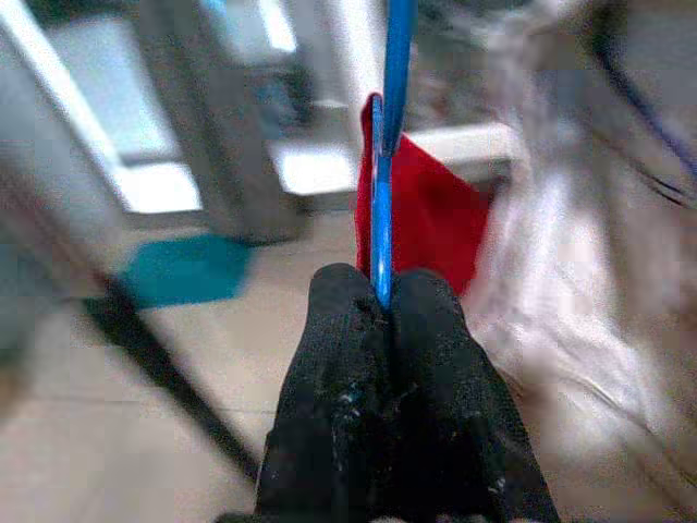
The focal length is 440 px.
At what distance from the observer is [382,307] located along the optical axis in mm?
80

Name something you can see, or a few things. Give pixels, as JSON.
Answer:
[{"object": "thin blue plastic hanger", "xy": [383, 163]}]

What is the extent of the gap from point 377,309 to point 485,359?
0.064ft

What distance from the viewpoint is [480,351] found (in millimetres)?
74

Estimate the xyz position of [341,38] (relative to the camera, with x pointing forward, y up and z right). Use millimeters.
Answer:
(715, 352, -12)

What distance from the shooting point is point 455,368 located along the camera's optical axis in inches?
2.50

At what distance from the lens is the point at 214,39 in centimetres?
102.1

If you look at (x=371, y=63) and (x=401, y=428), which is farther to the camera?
(x=371, y=63)

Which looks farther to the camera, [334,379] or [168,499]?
[168,499]

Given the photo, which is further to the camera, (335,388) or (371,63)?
(371,63)

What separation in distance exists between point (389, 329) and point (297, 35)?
113.6 cm

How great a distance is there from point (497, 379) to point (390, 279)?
3.3 cm

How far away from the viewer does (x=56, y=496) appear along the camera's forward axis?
0.917 metres

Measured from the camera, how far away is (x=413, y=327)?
0.074m

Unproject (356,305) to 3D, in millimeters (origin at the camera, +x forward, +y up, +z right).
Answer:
(75, -8, 1)

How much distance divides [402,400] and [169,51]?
3.579 feet

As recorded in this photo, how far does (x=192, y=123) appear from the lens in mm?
1055

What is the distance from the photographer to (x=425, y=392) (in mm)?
63
